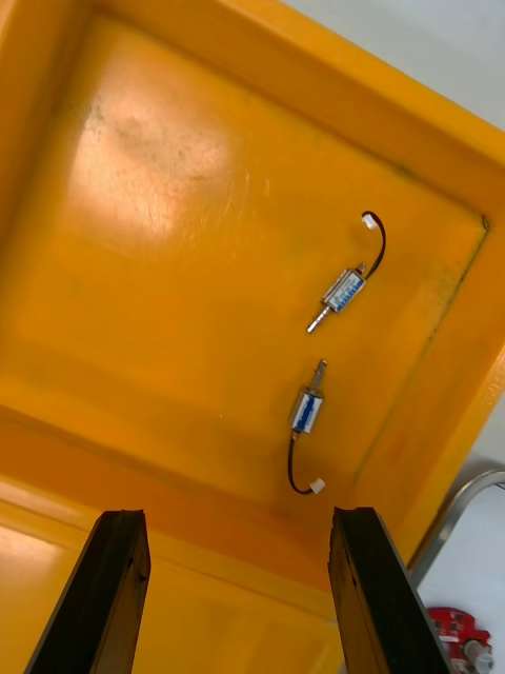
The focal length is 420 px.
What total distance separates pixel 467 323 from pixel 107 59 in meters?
0.294

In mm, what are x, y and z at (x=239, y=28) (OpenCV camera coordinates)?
(-2, -159, 218)

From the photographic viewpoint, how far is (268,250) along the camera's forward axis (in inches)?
11.37

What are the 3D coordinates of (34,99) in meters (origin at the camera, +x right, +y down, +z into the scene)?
(-0.125, -0.136, 0.244)

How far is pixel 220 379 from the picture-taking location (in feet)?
0.988

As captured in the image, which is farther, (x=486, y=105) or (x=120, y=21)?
(x=486, y=105)

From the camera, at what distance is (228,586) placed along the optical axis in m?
0.255

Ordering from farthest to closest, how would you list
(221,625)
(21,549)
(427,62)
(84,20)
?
1. (221,625)
2. (21,549)
3. (427,62)
4. (84,20)

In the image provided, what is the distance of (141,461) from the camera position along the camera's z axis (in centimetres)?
30.5

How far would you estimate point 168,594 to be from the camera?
32.7cm

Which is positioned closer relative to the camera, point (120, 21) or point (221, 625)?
point (120, 21)

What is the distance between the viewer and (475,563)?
0.340 meters

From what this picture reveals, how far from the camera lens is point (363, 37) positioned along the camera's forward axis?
10.80 inches

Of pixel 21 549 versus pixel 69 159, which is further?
pixel 21 549

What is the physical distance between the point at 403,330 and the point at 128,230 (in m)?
0.209

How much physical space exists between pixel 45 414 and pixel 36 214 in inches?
5.49

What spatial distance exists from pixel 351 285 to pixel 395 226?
0.185 ft

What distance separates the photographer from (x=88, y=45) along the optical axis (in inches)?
10.20

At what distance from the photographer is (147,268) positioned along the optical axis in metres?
0.284

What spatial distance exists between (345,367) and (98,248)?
195mm

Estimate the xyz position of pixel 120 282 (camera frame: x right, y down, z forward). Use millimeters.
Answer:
(-84, -30, 284)

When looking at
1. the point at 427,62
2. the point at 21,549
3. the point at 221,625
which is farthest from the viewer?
the point at 221,625

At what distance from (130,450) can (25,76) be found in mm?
247
